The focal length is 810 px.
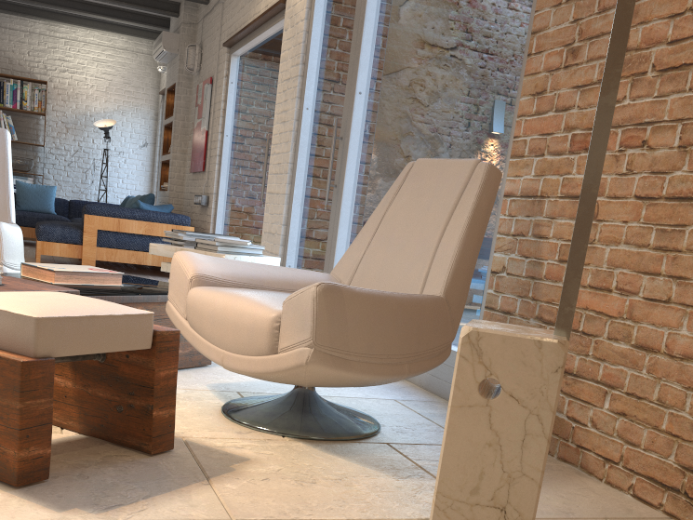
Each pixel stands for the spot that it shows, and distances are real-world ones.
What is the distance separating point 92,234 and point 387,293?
6050mm

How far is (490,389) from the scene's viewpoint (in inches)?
73.5

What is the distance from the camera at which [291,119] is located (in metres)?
6.17

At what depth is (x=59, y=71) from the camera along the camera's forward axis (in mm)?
12175

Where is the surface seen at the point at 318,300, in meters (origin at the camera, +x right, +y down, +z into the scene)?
(-0.08, 0.11, 2.30)

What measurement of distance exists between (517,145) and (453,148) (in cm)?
72

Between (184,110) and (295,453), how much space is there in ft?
26.9

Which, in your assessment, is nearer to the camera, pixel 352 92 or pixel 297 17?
pixel 352 92

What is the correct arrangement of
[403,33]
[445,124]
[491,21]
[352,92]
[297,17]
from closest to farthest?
[491,21]
[445,124]
[403,33]
[352,92]
[297,17]

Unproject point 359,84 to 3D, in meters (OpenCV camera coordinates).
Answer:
(0.07, -1.02, 5.12)

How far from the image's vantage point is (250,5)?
7.66 m

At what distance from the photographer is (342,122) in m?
5.26

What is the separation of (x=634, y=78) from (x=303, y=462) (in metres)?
1.58

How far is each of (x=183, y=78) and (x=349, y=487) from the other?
8592 millimetres

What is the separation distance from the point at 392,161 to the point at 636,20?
201cm

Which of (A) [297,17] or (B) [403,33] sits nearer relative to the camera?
(B) [403,33]

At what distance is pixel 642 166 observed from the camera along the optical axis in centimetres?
263

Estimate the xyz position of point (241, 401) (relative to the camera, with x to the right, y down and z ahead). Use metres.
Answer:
(-0.38, 0.51, 2.91)

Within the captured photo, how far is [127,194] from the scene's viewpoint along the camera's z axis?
12605 millimetres

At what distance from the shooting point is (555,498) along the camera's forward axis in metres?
2.31

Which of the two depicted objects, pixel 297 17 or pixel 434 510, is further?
pixel 297 17

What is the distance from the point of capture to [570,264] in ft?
5.89

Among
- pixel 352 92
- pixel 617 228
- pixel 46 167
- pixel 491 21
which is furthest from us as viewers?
pixel 46 167
